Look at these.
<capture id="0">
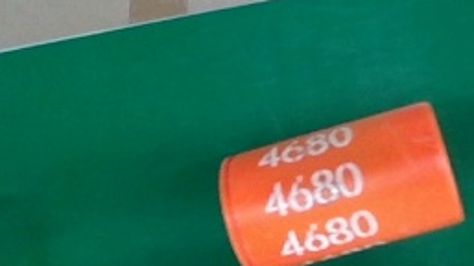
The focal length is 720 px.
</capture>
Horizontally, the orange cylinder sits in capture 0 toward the right.
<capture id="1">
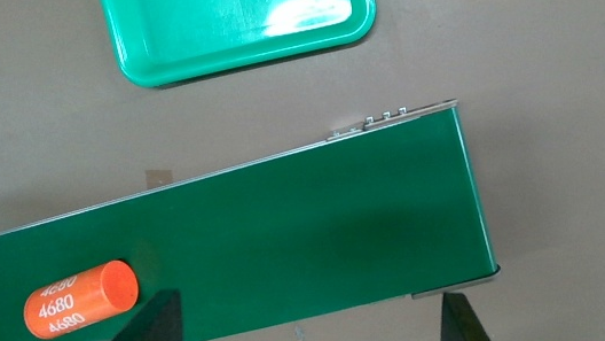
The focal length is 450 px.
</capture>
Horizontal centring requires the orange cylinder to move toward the right.
